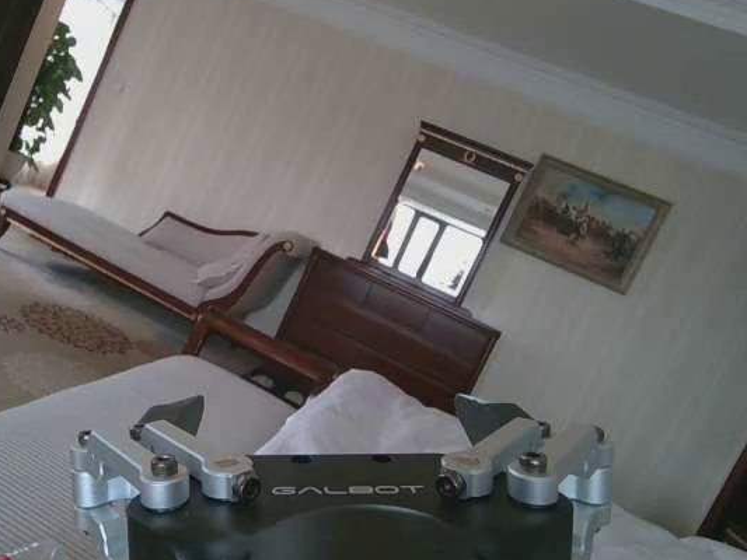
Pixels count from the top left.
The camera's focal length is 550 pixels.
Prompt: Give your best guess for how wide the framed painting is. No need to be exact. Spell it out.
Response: Eighty-two centimetres

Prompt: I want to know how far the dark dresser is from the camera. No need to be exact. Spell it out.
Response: Three hundred twenty centimetres

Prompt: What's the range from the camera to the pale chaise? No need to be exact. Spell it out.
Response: Three hundred fifty-nine centimetres

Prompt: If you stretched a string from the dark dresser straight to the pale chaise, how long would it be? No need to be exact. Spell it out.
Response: One hundred seventy centimetres

